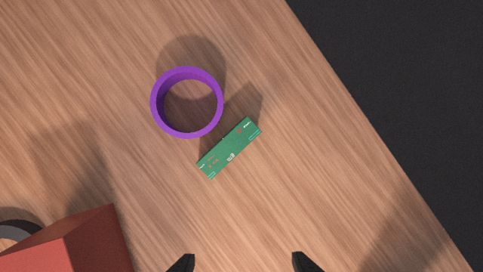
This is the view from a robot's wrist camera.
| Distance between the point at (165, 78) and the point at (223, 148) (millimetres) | 112 mm |
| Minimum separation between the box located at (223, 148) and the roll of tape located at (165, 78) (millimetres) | 17 mm |
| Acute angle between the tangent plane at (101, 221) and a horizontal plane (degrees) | 90 deg |
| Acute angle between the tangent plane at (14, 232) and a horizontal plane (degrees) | 0 deg |
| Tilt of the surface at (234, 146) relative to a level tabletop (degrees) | 0 deg |
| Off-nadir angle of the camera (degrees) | 5 deg |
